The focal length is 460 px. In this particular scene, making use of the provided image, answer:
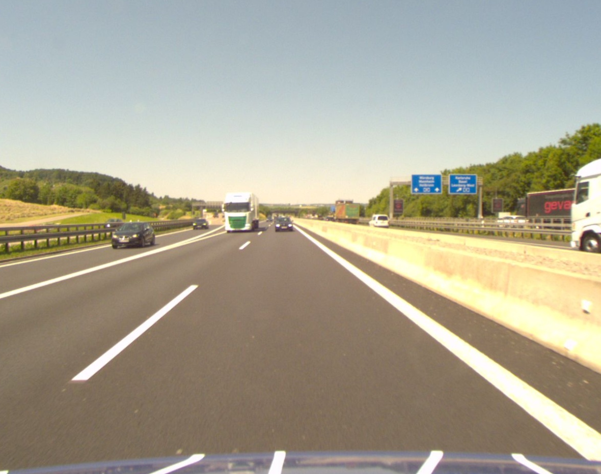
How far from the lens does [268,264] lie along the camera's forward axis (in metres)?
15.6

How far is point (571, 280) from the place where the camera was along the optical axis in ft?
24.1

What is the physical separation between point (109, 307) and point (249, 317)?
9.80 ft

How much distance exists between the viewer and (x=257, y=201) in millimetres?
55938

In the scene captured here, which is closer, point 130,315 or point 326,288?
point 130,315

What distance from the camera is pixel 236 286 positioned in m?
11.0

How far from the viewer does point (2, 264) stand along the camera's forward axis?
58.7ft

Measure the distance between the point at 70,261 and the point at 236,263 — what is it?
24.6 ft

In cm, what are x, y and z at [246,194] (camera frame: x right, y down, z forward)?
(-571, -438, 4630)

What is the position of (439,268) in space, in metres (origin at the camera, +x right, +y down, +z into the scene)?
(2.62, 0.60, 9.06)

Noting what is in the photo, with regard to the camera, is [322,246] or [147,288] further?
[322,246]

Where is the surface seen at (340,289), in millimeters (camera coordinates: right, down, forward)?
(836, 1136, 10363)

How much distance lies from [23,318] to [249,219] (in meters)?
36.9

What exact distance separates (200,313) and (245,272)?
544 centimetres

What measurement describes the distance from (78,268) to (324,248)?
10.7m

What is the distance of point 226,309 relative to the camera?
329 inches

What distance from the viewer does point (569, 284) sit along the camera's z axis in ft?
23.1

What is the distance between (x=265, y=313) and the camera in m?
7.92

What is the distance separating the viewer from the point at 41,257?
822 inches

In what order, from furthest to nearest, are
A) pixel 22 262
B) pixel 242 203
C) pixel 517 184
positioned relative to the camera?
pixel 517 184, pixel 242 203, pixel 22 262

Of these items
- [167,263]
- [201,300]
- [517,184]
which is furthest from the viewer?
[517,184]

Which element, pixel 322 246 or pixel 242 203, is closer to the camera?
pixel 322 246

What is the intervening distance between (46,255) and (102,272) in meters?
9.03
